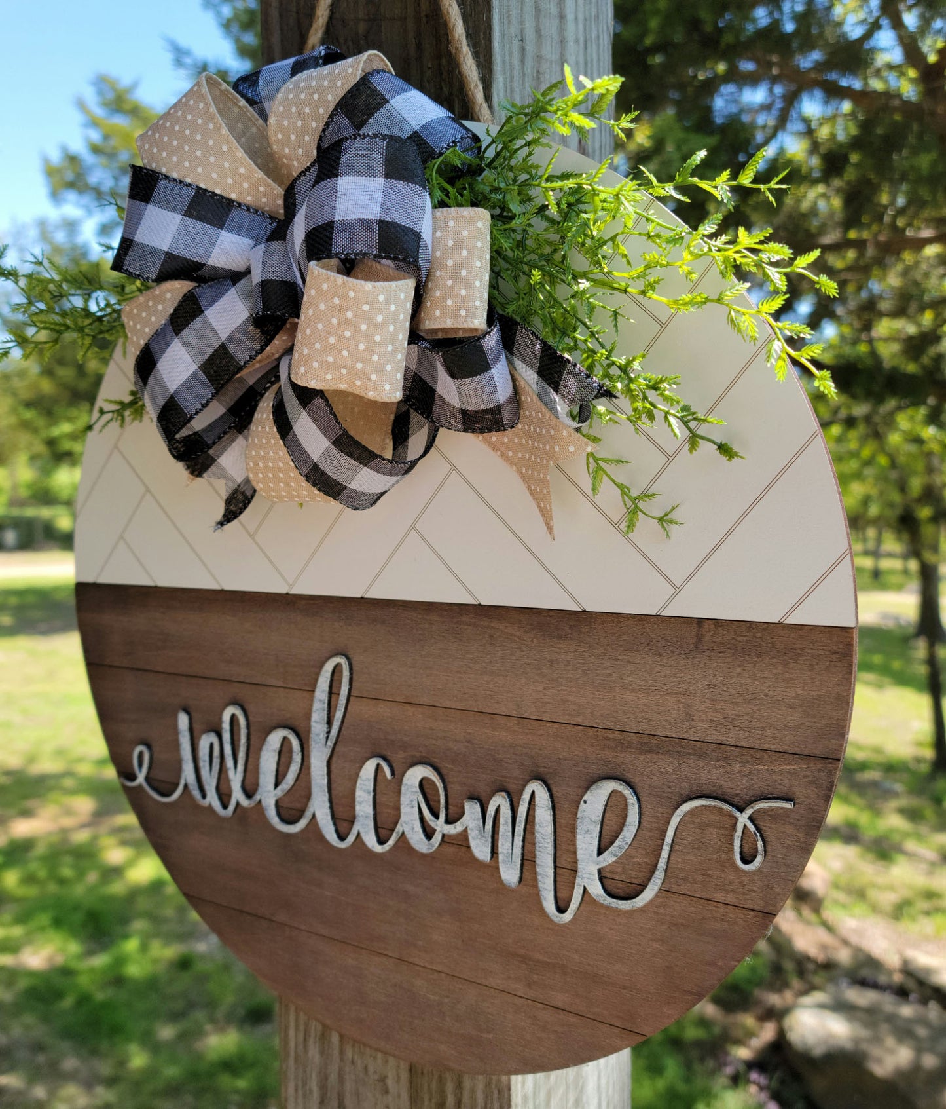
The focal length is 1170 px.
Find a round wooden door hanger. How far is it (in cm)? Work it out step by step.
Location: (482, 713)
Endpoints: (116, 760), (848, 673)
Span in the image = √((848 - 116)² + (760 - 673)²) = 737 px
Real span ≈ 38.7 cm
Depth = focal length × real span / span in the image = 1170 × 38.7 / 737 = 61.4 cm
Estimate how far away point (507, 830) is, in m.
0.607
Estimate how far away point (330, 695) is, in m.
0.670
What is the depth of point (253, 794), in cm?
70.0
